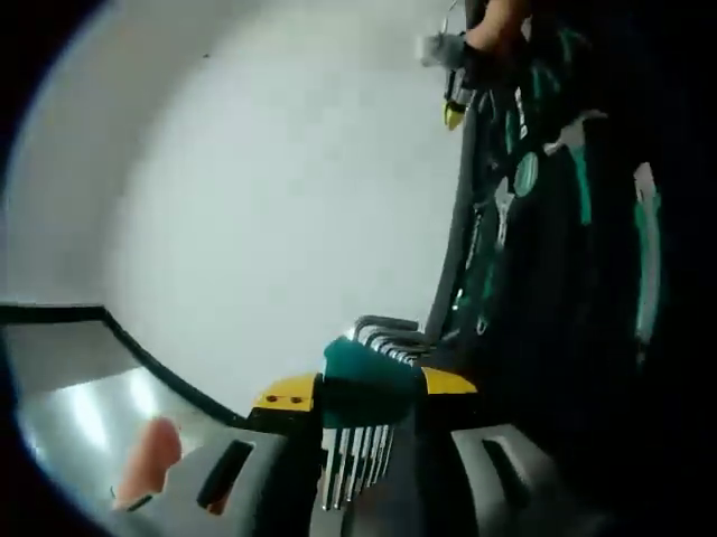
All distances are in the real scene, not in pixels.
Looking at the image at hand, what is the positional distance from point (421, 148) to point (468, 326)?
595mm

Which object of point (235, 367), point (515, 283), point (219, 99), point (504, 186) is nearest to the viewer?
point (515, 283)

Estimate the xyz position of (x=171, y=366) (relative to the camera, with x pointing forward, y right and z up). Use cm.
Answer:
(63.5, -73.8, -38.0)

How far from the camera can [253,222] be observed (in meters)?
0.666

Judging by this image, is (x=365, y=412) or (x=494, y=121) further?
(x=494, y=121)

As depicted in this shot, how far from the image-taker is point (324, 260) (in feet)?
2.118

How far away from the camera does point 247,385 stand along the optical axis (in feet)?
2.036

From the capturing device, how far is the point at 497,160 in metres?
0.298

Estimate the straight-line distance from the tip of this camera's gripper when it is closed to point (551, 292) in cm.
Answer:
15.1

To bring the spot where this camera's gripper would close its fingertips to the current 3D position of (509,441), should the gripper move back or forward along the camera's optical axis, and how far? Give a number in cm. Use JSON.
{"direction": "back", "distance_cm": 7.8}

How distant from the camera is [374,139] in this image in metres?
0.674

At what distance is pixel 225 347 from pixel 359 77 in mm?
1073

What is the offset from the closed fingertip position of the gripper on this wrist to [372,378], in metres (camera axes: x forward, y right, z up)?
(-0.011, 0.007, -0.006)

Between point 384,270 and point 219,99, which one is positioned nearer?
point 384,270

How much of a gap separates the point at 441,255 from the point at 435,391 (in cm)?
58.8

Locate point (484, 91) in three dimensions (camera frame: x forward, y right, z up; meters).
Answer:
(0.377, 0.276, 0.404)

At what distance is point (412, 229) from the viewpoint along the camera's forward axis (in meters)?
0.644

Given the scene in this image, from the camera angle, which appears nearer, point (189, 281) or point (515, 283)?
point (515, 283)

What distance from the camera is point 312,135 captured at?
0.685 meters

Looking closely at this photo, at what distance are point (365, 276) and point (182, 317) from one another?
665 mm

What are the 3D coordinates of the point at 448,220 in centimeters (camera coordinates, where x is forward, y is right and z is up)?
(64.2, 24.4, 13.5)

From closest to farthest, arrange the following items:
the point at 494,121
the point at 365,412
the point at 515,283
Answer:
1. the point at 365,412
2. the point at 515,283
3. the point at 494,121

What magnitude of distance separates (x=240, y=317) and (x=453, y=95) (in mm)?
762

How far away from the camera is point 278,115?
2.308ft

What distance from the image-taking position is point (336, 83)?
2.309ft

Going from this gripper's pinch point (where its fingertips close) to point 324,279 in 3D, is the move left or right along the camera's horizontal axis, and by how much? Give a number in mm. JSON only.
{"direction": "left", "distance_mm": 104}

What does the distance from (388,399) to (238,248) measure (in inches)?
27.24
